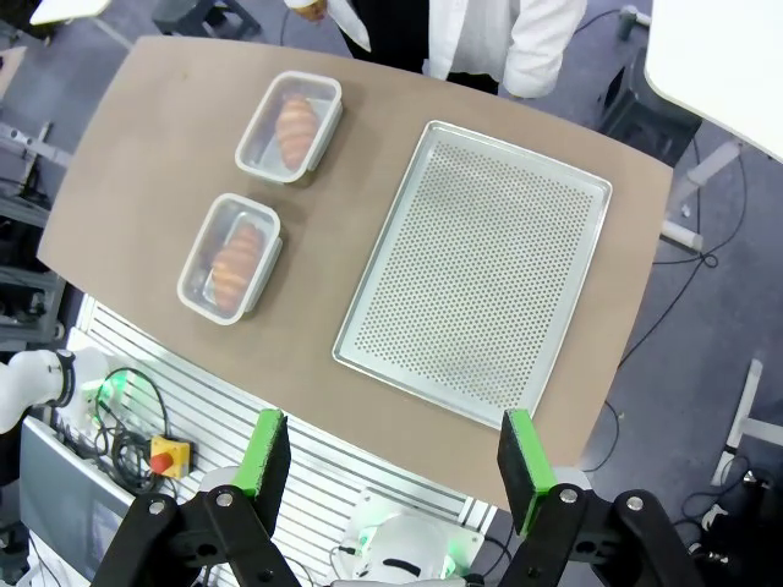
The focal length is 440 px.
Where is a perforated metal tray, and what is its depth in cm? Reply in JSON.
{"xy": [460, 311], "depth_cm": 63.9}
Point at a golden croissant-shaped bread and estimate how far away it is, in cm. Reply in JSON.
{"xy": [297, 121], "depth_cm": 71.5}
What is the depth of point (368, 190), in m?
0.684
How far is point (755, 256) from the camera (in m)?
1.334
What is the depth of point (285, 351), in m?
0.679
